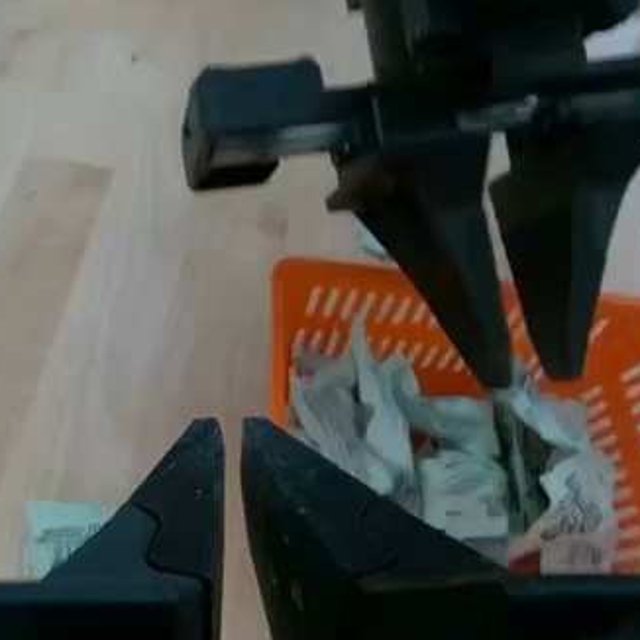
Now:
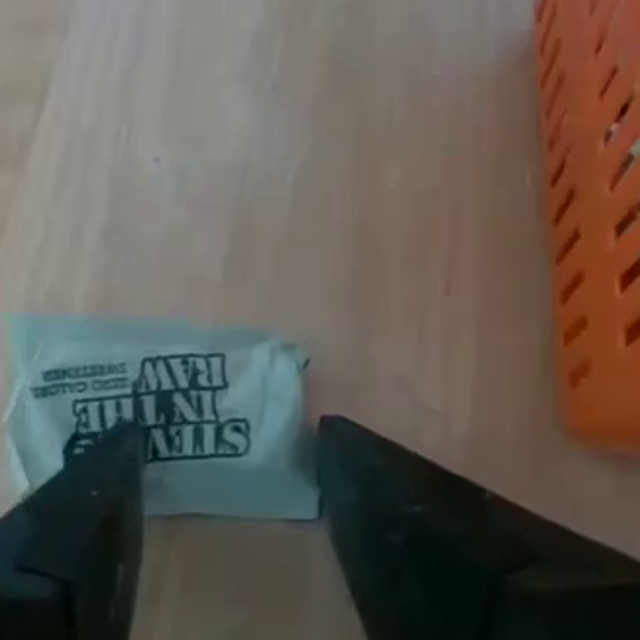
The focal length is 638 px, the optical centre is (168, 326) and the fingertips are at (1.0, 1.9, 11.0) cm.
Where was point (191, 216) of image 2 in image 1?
[112, 451]
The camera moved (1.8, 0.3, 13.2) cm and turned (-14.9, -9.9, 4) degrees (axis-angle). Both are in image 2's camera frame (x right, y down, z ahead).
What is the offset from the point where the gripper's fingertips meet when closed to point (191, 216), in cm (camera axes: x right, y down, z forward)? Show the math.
Same point in image 1: (112, 451)
Lens distortion: small
Corrected for the turn = (112, 451) rotated by (14.9, 9.9, -4) degrees = (226, 283)
Parallax in y = 283 − 216 = 67 px
Pixels from centre = 283 − 326 = -43 px
Depth = (focal length × move down − pixels from centre × move ahead) ÷ parallax = (638 × 0.3 − (-43) × 13.2) ÷ 67 = (191.4 − (-567.6)) ÷ 67 = 759 ÷ 67 = 11.3 cm
Right of the camera = (x − centre x) × depth ÷ focal length = (191 − 168) × 11.3 ÷ 638 = 0.4 cm
Down from the camera = (y − centre y) × depth ÷ focal length = (216 − 326) × 11.3 ÷ 638 = -1.9 cm
Offset = (right, down, depth) − fingertips = (0.4, -1.9, 11.3) − (1.0, 1.9, 11.0) = (-0.6, -3.8, 0.3) cm
Between the fingers? no
